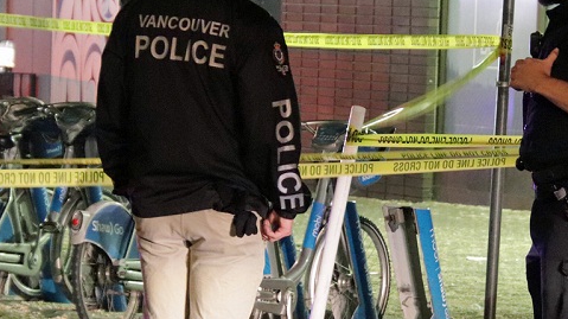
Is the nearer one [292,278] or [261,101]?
[261,101]

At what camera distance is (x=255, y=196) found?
9524 mm

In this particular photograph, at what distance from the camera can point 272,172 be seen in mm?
9499

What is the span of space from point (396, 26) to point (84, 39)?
934 centimetres

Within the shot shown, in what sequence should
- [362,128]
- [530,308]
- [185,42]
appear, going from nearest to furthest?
1. [185,42]
2. [362,128]
3. [530,308]

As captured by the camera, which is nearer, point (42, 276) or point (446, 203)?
point (42, 276)

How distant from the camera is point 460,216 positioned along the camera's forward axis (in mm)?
27789

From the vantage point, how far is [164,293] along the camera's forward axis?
9533 millimetres

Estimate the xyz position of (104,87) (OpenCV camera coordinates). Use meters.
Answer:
(-0.54, -0.22, 9.60)

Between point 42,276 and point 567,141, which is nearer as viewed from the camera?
point 567,141

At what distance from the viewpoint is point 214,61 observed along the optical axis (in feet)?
30.6

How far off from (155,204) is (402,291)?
648 centimetres

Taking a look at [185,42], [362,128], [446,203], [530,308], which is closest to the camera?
[185,42]

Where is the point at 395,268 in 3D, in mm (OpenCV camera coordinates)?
(562, 550, 15941)

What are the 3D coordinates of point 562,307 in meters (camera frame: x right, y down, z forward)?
(0.89, 0.47, 10.05)

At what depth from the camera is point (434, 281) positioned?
51.9 ft

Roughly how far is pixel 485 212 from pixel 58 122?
10.6 m

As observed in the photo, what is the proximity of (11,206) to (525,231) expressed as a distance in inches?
327

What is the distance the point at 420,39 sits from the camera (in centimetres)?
1736

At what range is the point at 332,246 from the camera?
14.3 metres

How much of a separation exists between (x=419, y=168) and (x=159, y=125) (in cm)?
483

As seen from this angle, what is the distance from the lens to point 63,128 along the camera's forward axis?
18.4m

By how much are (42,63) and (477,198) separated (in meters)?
12.3
